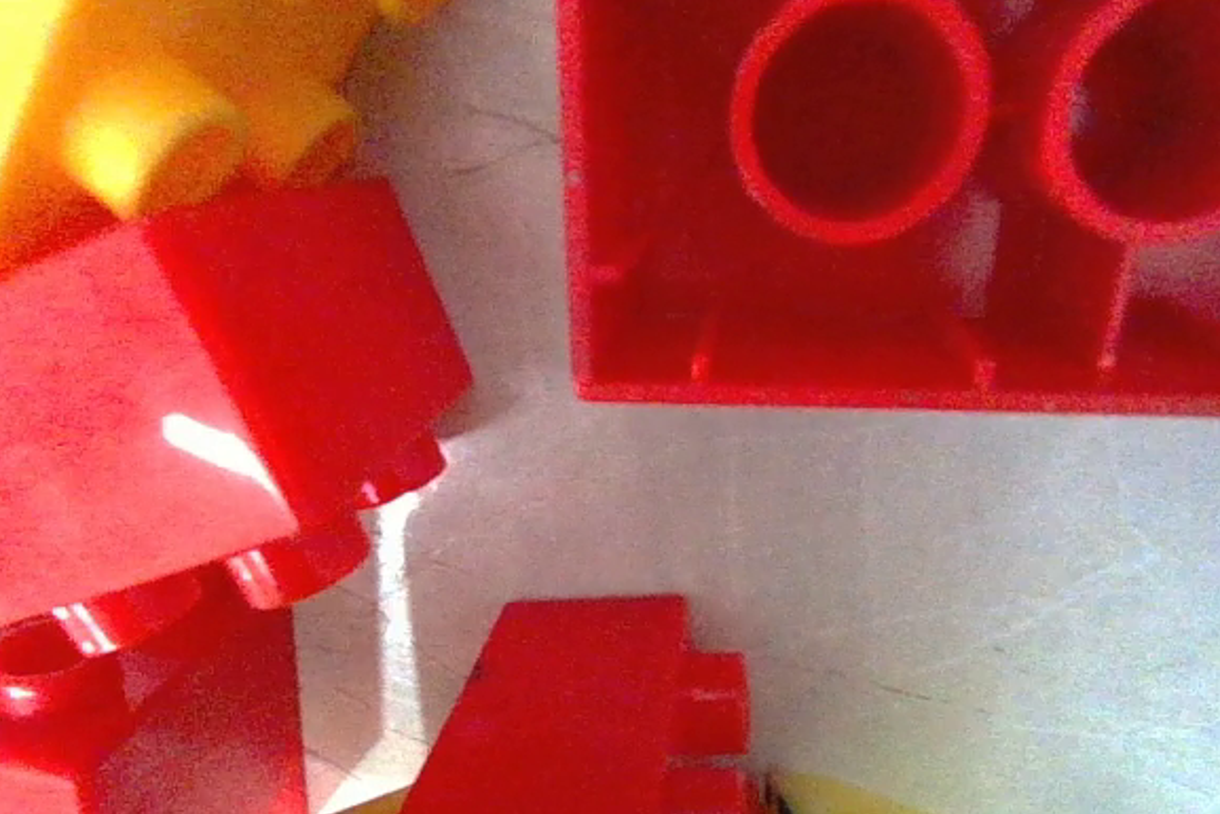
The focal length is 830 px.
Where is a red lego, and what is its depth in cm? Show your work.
Location: (189, 394)
Edges: (135, 225), (224, 562)
Size in pixels = sqrt((224 - 135)^2 + (562 - 225)^2) = 349 px
Real size ≈ 2.0 cm
Distance from the camera = focal length * real size / size in pixels = 830 * 2.0 / 349 = 4.8 cm
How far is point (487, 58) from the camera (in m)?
0.065
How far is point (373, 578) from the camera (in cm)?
8.7
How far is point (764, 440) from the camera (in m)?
0.074
